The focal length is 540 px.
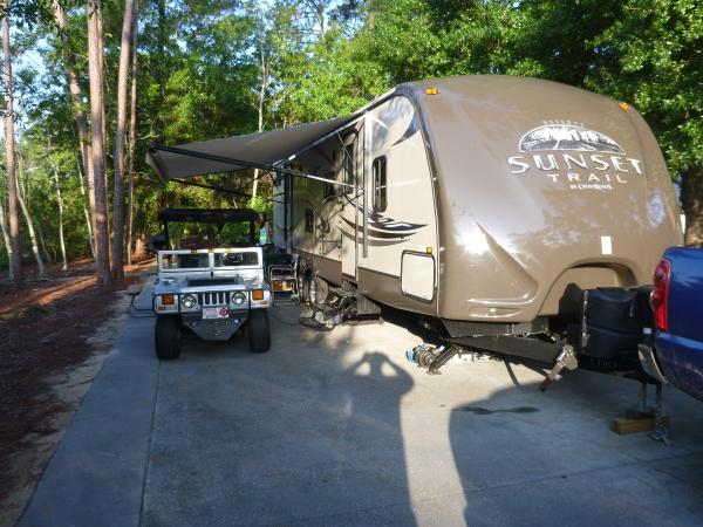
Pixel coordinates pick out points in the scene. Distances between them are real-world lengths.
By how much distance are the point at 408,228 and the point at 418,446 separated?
2.32 m

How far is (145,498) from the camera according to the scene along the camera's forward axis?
355 cm

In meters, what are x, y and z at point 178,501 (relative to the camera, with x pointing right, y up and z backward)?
(-1.12, -1.54, -3.51)

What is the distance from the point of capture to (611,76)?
857cm

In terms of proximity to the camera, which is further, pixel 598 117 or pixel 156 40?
pixel 156 40

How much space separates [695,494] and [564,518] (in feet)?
3.20

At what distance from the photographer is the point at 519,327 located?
508cm

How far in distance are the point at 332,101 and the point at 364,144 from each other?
1129 cm

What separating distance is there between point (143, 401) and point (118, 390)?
0.50m

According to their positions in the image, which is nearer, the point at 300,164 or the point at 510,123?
the point at 510,123

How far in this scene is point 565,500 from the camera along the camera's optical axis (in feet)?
11.3

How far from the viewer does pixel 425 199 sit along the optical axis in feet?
17.5

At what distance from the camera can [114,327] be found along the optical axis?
8.85m

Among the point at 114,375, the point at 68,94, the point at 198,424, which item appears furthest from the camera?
the point at 68,94

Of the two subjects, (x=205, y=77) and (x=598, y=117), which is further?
(x=205, y=77)

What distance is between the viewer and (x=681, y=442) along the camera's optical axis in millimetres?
4270

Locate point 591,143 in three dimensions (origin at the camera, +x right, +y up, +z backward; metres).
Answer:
(2.33, 1.17, -5.28)

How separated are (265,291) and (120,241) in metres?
9.90

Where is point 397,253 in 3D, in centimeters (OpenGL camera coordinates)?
(51, 11, -602)

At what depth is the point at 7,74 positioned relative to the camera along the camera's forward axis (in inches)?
606

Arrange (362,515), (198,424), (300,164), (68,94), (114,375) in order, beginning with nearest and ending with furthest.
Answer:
(362,515)
(198,424)
(114,375)
(300,164)
(68,94)

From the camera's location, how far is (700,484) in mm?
3625

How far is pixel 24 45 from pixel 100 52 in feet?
27.8
